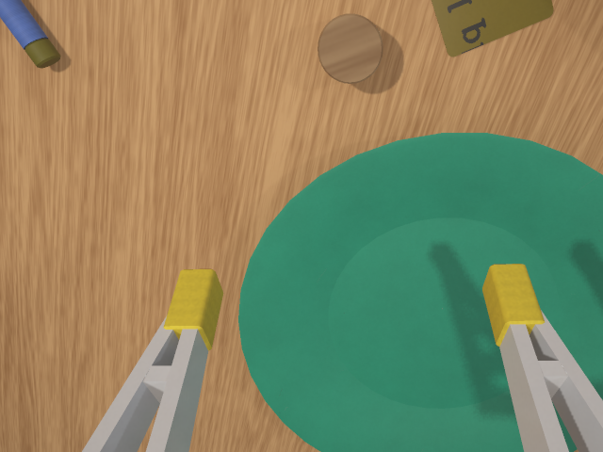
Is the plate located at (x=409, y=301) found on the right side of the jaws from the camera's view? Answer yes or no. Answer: Yes
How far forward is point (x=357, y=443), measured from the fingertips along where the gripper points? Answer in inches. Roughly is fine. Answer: 2 inches
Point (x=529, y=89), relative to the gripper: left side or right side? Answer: Right
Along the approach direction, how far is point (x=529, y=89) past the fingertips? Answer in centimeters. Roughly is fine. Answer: 15 centimeters
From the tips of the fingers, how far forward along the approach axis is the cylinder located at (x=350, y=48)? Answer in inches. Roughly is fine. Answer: 6 inches
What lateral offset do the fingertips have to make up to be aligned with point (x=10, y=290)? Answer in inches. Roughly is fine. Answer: Left by 9 inches
